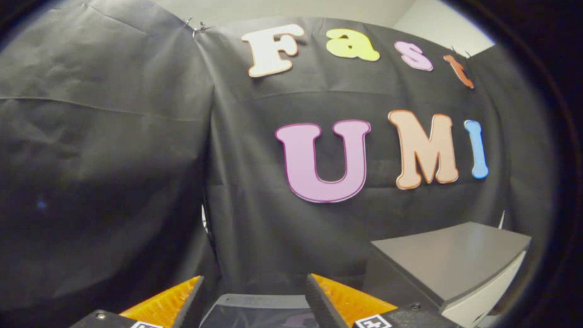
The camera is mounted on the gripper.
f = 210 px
depth margin the spot at (x=344, y=260) over the spot at (x=166, y=126): 61 millimetres.
estimated depth of the spot at (x=122, y=117): 272 millimetres.
distance from the spot at (x=315, y=140) to the spot at (x=344, y=260): 339 millimetres.
